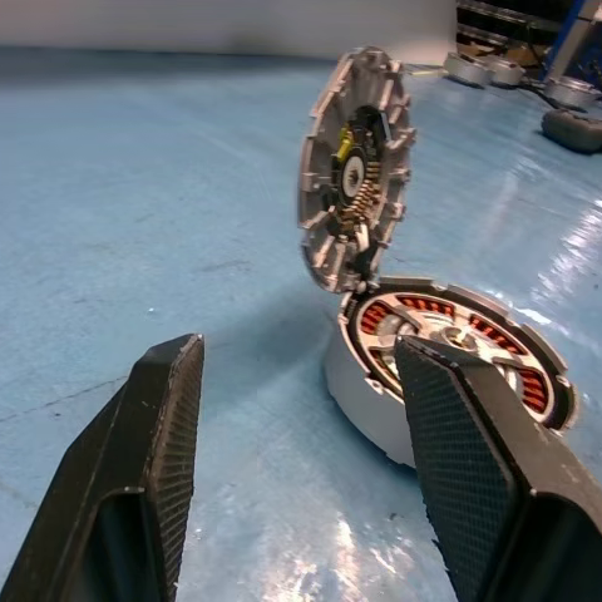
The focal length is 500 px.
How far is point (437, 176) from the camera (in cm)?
45.3
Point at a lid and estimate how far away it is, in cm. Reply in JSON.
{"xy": [353, 172], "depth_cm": 19.6}
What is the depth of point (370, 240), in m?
0.214
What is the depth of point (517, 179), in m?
0.499
